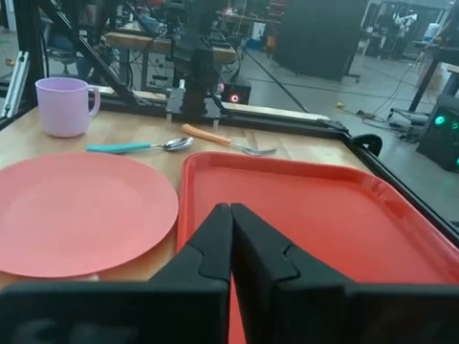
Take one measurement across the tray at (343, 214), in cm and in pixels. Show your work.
True size ≈ 35.4 cm
Opposite edges: (180, 193), (450, 242)
Size in the image = √((450 - 180)² + (242 - 193)²) = 274 px
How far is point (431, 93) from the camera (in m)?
4.04
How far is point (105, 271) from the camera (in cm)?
30.5
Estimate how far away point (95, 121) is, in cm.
64.3
